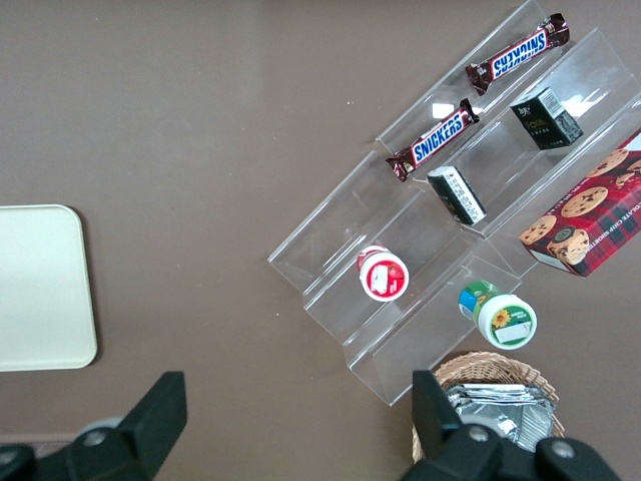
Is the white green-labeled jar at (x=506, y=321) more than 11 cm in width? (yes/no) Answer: no
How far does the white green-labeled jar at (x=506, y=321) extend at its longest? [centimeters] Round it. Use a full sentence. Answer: Along its longest axis, the white green-labeled jar at (x=506, y=321) measures 8 cm.
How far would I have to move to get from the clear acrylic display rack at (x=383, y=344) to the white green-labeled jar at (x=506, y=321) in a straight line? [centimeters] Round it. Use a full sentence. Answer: As the crow flies, the clear acrylic display rack at (x=383, y=344) to the white green-labeled jar at (x=506, y=321) is 20 cm.
